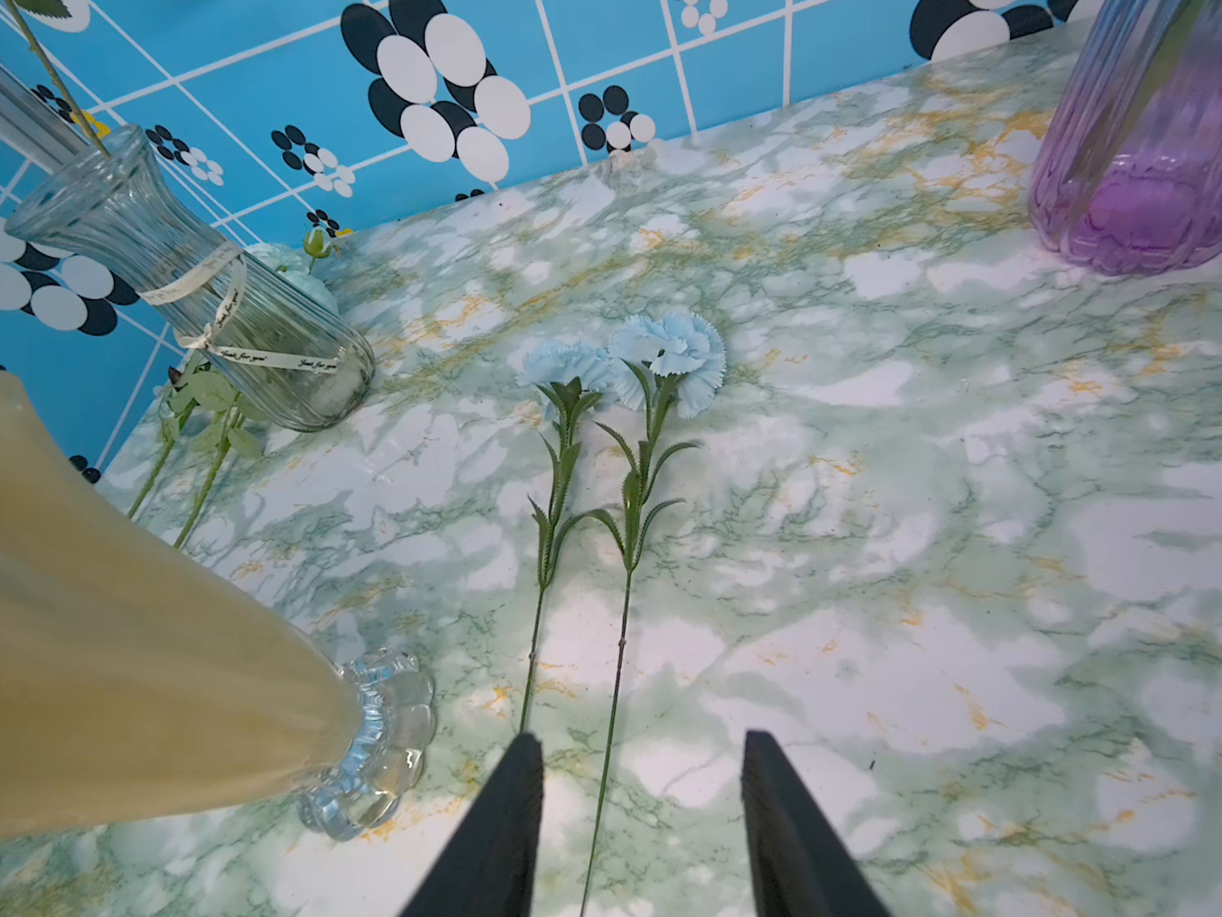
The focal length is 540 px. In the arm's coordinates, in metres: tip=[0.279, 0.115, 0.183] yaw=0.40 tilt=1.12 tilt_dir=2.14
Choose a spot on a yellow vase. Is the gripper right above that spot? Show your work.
Yellow vase: at (61, 682)
Where the gripper would land: (762, 830)
Offset right in the picture ≈ -0.181 m
Offset up in the picture ≈ 0.027 m
Picture right, in the arm's axes = (cos(yaw), sin(yaw)) = (cos(0.40), sin(0.40)) = (0.921, 0.389)
Picture up, in the arm's axes = (-sin(yaw), cos(yaw)) = (-0.389, 0.921)
Move = offset right · picture right + offset up · picture up = -0.181 · (0.921, 0.389) + 0.027 · (-0.389, 0.921) = (-0.177, -0.046) m
New position = tip + move = (0.279, 0.115) + (-0.177, -0.046) = (0.102, 0.069) m
Length of the move = √((-0.177)² + (-0.046)²) = 0.183 m
Lined up (within 0.02 m)? 0.183 ≥ 0.02, so no
